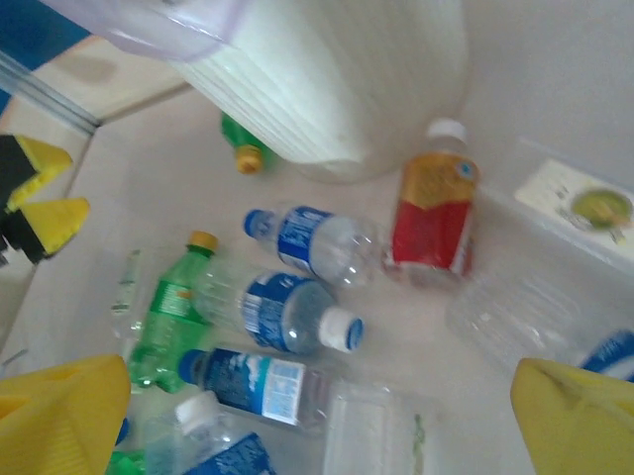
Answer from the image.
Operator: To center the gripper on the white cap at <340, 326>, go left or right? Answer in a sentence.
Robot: The white cap at <340, 326> is positioned to the gripper's right.
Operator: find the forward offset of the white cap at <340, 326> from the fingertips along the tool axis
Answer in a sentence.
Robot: The forward distance from the fingertips along the gripper's axis to the white cap at <340, 326> is 15.4 centimeters.
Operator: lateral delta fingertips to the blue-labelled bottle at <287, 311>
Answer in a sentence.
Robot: The lateral shift required before the jaws line up with the blue-labelled bottle at <287, 311> is 2.4 centimeters to the left.
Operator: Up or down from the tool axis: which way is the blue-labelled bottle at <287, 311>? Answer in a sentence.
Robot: In the end effector's frame, the vertical direction toward the blue-labelled bottle at <287, 311> is down.
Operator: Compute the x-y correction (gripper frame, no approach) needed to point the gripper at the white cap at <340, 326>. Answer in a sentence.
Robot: The sideways and vertical offset from the gripper's axis to the white cap at <340, 326> is 1.5 centimeters to the right and 11.2 centimeters down.
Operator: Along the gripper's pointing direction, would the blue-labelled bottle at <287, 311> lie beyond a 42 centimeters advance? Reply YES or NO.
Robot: NO
